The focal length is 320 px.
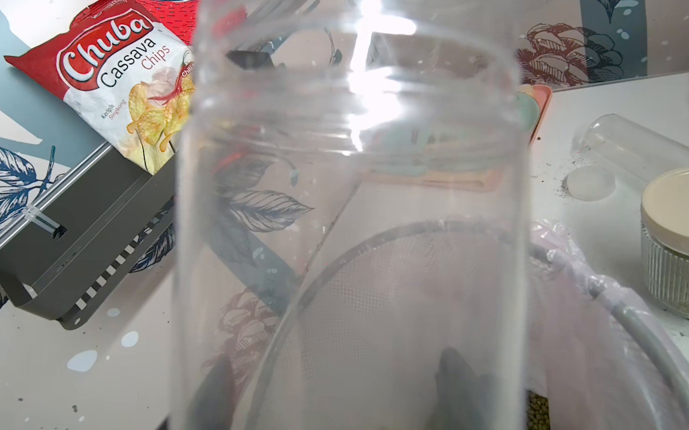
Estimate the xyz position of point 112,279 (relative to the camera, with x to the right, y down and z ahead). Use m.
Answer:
(-0.259, 0.067, 0.347)

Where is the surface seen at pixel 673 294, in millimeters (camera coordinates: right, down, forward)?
(312, 70, 324)

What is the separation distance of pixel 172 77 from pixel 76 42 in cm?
11.8

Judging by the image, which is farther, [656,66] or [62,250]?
[656,66]

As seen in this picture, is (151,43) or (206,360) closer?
(206,360)

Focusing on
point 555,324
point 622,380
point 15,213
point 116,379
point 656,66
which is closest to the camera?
point 622,380

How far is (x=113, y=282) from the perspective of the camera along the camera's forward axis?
34.9 centimetres

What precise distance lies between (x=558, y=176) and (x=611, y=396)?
428mm

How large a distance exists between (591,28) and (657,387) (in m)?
0.699

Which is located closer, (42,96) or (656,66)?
(42,96)

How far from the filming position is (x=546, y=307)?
20.1 cm

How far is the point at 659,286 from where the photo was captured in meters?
0.331

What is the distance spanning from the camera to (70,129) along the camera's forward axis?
1.403 feet

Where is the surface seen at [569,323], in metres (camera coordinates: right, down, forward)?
(0.125, 0.055, 0.188)

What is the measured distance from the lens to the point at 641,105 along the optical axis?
1.737 ft

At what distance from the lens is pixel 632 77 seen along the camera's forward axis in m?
0.629

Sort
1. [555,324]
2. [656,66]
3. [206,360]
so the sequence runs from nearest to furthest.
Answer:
1. [555,324]
2. [206,360]
3. [656,66]

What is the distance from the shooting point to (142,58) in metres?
0.397

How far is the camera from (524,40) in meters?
0.666

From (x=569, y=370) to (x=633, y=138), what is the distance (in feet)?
1.440

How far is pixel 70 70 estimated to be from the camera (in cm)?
37.1

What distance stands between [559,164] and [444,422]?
1.894 ft

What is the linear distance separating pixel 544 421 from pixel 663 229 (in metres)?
0.193
